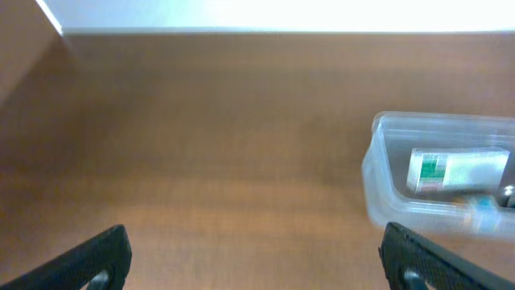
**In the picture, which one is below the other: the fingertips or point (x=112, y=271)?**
Point (x=112, y=271).

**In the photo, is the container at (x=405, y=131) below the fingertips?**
No.

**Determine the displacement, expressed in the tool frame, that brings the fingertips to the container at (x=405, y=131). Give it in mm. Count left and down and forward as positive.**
[-217, 78, 284]

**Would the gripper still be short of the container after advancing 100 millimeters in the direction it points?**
Yes.

